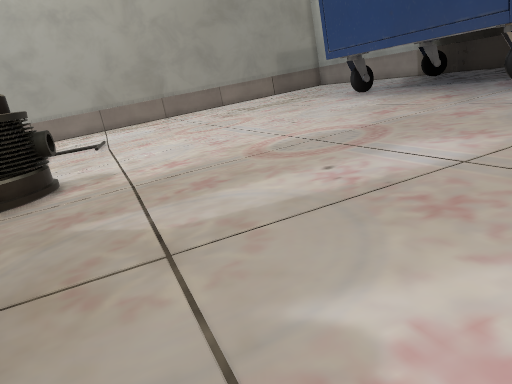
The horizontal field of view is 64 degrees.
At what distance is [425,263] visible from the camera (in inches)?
9.13

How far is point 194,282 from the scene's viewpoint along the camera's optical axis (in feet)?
0.861

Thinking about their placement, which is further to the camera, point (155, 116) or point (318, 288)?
point (155, 116)

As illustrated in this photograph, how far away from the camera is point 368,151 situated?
525 mm

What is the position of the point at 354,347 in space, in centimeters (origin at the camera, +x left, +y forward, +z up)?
(-4.2, 17.6, -6.7)

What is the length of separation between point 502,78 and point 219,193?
904 mm

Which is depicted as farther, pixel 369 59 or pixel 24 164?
pixel 369 59

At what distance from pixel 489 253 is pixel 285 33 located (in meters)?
2.151

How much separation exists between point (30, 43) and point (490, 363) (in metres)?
2.070

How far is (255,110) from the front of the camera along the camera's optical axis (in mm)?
1481

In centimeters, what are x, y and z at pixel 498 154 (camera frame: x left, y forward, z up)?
(-24.1, 40.7, 3.7)

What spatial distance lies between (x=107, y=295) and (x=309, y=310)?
138mm

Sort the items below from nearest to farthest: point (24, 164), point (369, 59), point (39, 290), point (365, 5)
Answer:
point (39, 290), point (24, 164), point (365, 5), point (369, 59)

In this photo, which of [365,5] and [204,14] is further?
[204,14]

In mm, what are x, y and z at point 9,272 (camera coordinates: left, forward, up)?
(207, 343, -68)

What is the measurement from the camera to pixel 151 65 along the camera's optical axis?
6.481 feet

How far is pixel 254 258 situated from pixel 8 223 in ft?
1.267

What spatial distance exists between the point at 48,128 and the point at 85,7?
1.859 feet

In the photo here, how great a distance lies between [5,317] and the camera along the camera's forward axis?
26.4 centimetres

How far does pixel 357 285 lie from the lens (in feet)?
0.731

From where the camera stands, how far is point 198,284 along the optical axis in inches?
10.19

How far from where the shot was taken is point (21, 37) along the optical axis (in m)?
1.762

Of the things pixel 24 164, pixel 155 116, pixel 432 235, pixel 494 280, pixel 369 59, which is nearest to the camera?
pixel 494 280
